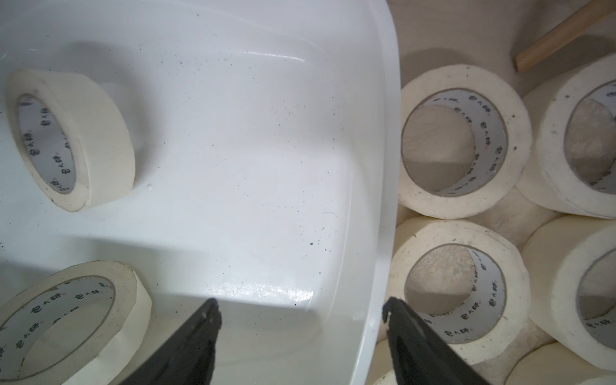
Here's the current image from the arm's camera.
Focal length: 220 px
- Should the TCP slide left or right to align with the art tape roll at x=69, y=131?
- Left, as far as I can tell.
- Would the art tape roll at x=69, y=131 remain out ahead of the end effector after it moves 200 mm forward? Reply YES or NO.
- NO
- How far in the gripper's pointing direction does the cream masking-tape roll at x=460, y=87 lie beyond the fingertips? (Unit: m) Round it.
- Estimated 0.13 m.
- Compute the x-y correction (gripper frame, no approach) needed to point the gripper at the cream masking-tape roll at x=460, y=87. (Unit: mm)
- The sideways and vertical offset from the gripper's axis to the cream masking-tape roll at x=460, y=87 is 122 mm to the right and 80 mm up.
